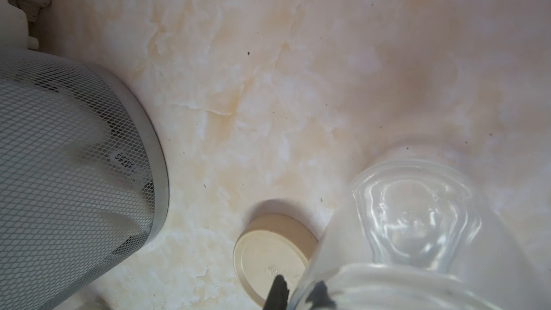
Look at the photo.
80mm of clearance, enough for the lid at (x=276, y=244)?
yes
